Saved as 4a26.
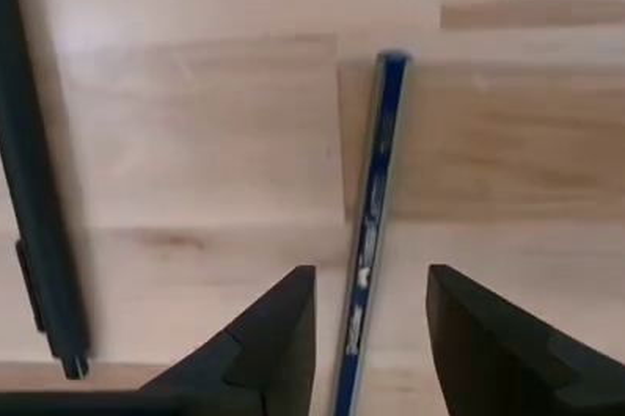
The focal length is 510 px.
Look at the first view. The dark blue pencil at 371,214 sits 1.9 cm from the gripper's fingertips.
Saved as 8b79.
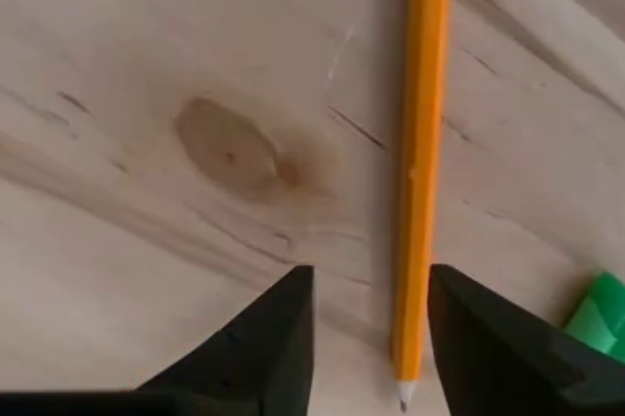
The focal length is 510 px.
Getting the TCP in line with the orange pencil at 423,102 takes 0.9 cm right and 3.7 cm up.
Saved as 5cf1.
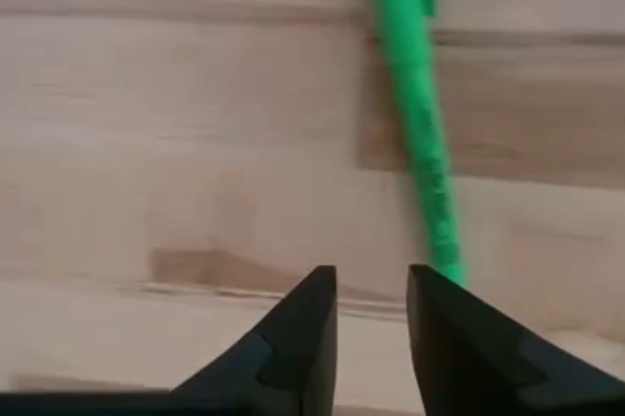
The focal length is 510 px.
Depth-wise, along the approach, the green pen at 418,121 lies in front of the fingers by 3.8 cm.
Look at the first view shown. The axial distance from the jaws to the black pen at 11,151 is 1.8 cm.
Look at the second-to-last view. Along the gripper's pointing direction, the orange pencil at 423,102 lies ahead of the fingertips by 1.1 cm.
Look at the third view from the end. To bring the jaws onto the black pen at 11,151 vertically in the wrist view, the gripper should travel 2.5 cm up.
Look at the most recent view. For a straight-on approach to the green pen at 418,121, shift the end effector 1.3 cm right and 2.7 cm up.
